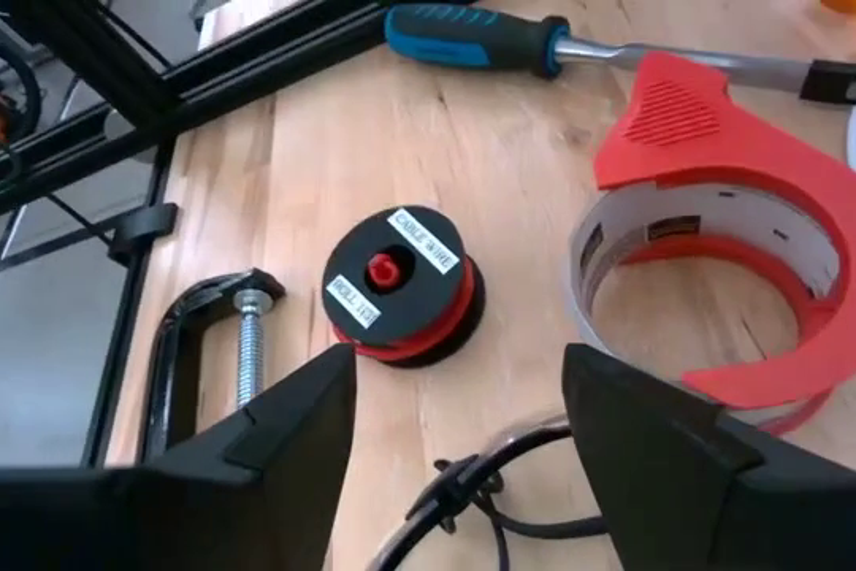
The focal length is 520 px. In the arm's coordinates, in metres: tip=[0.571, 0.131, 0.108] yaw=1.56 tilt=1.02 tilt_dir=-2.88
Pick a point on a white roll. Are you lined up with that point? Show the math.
White roll: at (733, 270)
Spot straight below the gripper: (560, 484)
Gap right in the picture: about 0.080 m
Gap up in the picture: about 0.072 m
Picture right, in the arm's axes = (cos(yaw), sin(yaw)) = (cos(1.56), sin(1.56)) = (0.011, 1.000)
Picture up, in the arm's axes = (-sin(yaw), cos(yaw)) = (-1.000, 0.011)
Move = gap right * picture right + gap up * picture up = 0.080 * (0.011, 1.000) + 0.072 * (-1.000, 0.011) = (-0.071, 0.081) m
Target = tip + move = (0.571, 0.131) + (-0.071, 0.081) = (0.500, 0.212) m
Length of the move = sqrt((-0.071)^2 + 0.081^2) = 0.108 m
Lined up (within 0.02 m)? 0.108 >= 0.02, so no
